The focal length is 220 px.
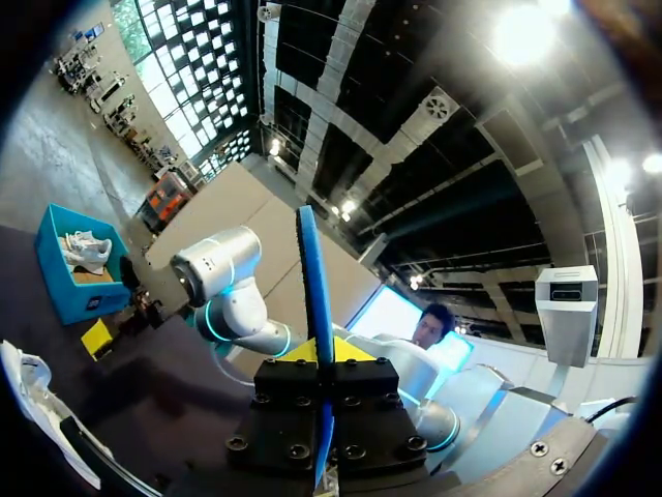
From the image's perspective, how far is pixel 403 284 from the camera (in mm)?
9798

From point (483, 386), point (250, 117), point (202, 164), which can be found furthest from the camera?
point (250, 117)

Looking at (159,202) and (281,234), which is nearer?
(281,234)

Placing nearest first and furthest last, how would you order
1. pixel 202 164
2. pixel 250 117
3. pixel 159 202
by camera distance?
pixel 159 202
pixel 202 164
pixel 250 117

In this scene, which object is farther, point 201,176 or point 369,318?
point 201,176

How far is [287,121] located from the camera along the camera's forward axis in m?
7.094

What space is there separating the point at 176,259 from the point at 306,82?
6.973 meters

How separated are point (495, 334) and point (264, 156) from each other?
43.709 ft

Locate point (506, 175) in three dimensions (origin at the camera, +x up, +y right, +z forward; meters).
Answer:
(1.827, 4.137, 3.614)

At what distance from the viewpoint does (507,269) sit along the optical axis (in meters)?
5.173

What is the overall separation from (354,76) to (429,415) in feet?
20.384

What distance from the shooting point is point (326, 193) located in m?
9.039

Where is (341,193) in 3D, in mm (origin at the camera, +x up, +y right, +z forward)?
(2393, 501, 8413)

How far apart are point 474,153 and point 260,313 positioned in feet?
18.383

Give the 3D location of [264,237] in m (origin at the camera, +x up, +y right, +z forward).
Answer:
(0.173, -0.696, 2.277)

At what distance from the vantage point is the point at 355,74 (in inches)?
162.25

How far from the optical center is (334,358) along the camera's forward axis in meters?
0.093

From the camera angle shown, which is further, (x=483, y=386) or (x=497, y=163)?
(x=497, y=163)

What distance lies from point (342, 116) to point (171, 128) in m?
5.698

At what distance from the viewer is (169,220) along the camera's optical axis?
3.236 meters

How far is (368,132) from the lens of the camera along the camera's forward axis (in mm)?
5357

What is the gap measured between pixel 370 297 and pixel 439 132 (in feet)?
14.816

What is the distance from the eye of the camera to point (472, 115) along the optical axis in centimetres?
330.1
